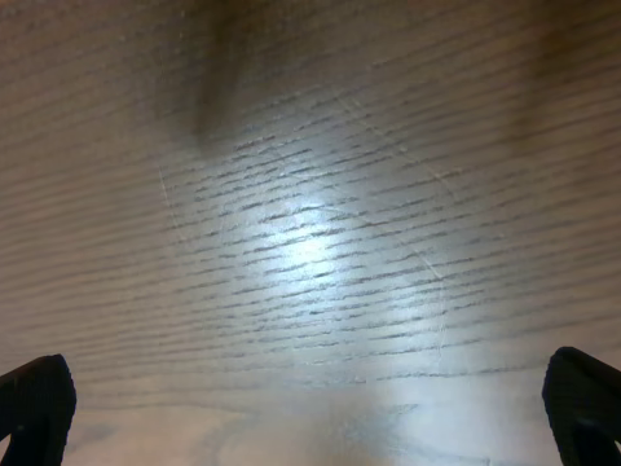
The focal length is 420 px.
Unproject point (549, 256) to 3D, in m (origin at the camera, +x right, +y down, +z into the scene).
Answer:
(0.078, 0.008, 0.134)

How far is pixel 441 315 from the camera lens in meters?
0.153

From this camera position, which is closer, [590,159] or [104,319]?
[590,159]

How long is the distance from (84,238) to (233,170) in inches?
2.76

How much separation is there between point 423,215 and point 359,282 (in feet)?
0.114

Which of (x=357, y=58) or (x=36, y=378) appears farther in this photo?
(x=357, y=58)

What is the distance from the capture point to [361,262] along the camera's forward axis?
14.7 cm

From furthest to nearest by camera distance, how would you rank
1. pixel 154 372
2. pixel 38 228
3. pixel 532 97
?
pixel 154 372
pixel 38 228
pixel 532 97

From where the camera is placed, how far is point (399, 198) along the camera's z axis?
5.22 inches

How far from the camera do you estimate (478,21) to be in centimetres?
10.5

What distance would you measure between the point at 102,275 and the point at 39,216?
32mm

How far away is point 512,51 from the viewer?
0.107m

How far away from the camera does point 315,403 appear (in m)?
0.189

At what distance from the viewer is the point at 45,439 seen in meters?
0.085

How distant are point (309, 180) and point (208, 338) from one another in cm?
8.7

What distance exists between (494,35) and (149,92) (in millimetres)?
99

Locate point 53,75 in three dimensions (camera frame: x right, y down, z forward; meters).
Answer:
(-0.080, -0.049, 0.131)

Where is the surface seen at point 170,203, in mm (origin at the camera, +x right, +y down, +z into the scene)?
(-49, -10, 148)

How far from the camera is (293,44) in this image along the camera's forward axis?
115mm

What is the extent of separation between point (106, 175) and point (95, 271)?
0.045 metres

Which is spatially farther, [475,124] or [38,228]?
[38,228]

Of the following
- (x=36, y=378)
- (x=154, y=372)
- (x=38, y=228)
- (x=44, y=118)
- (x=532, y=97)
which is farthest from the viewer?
(x=154, y=372)

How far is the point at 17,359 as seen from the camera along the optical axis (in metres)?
0.208
